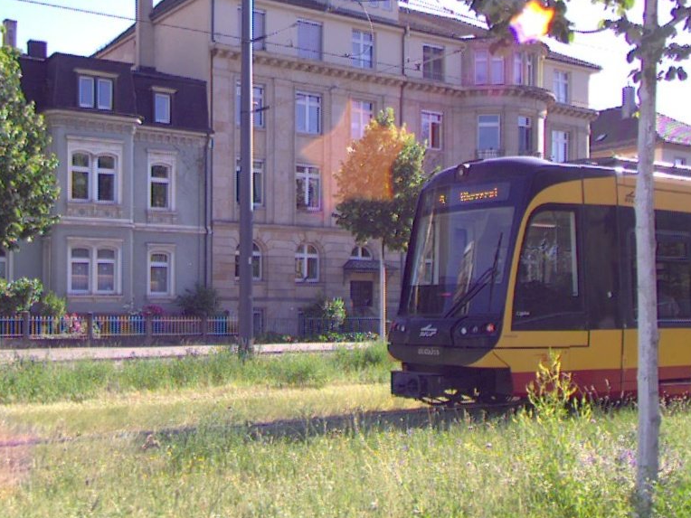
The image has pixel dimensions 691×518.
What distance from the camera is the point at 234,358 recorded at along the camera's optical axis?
1775cm

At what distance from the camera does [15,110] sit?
16946 mm

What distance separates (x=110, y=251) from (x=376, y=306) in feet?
91.6

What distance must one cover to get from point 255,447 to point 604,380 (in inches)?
243

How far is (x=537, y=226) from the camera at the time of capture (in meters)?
11.7

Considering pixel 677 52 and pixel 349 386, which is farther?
pixel 349 386

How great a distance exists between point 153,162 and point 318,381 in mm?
31596

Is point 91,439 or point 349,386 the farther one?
point 349,386

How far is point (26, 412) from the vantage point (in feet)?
33.3

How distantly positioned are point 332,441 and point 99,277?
31.4 meters

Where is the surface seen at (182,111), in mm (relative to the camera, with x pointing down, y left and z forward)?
(-6669, 7772, 41576)

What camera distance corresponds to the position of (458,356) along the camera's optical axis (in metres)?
11.1

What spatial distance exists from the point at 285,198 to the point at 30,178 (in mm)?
29040

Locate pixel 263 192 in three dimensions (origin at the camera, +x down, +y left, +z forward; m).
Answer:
(-3.20, 4.16, 44.40)

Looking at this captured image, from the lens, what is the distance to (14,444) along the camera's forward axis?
8.61 meters

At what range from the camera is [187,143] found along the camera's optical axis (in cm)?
4170

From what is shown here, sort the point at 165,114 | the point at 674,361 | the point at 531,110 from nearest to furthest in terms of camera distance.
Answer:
1. the point at 674,361
2. the point at 165,114
3. the point at 531,110

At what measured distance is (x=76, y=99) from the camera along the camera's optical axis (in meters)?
36.9

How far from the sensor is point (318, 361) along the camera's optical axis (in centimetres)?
1689

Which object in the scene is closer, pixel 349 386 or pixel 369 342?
pixel 349 386

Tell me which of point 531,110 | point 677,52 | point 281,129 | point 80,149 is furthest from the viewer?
point 531,110

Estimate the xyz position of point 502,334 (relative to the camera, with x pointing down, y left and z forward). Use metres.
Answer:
(0.92, -1.89, 11.44)

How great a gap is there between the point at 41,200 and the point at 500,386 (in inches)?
400
